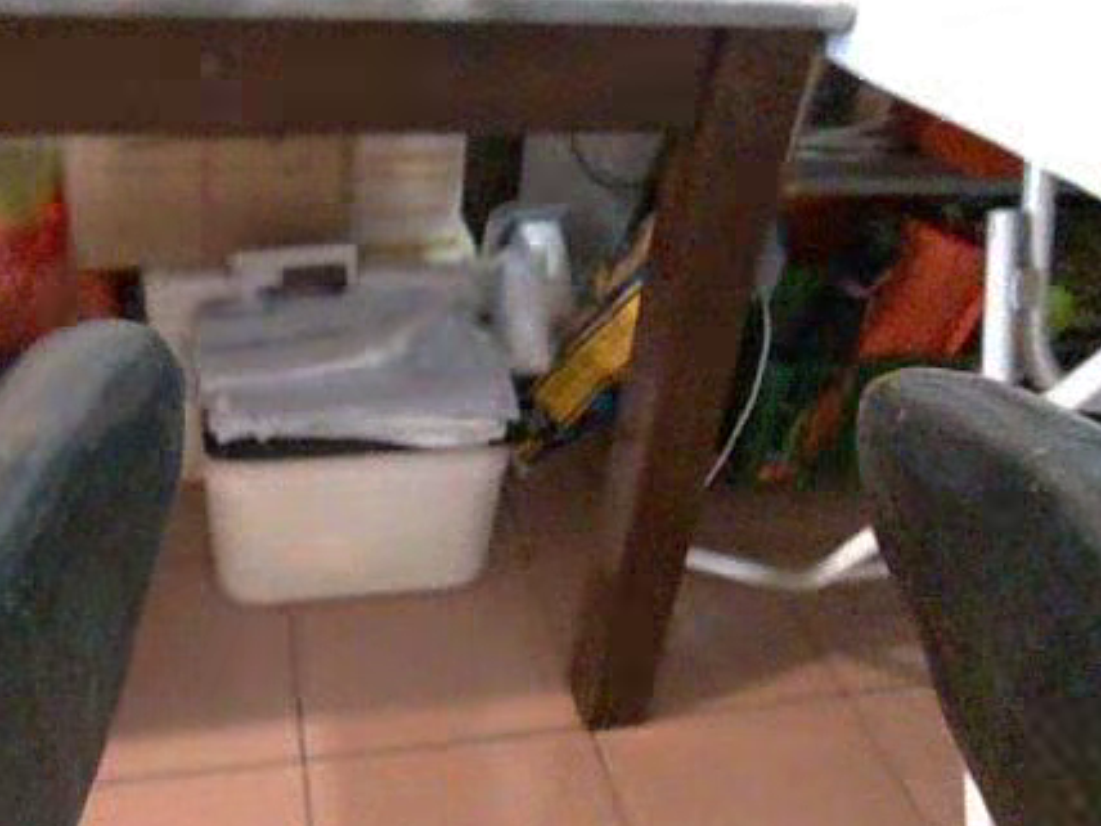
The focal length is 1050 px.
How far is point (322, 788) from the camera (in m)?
0.91
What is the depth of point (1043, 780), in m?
0.07
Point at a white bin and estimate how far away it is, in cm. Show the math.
Pixel: (363, 521)
Endpoints: (211, 532), (496, 519)
Span in the image = sqrt((496 - 211)**2 + (532 - 519)**2) = 285 px
Physical span ~ 28.4 cm
Depth = focal length * physical span / span in the image = 1050 * 28.4 / 285 = 104.6 cm
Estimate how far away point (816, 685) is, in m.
1.04
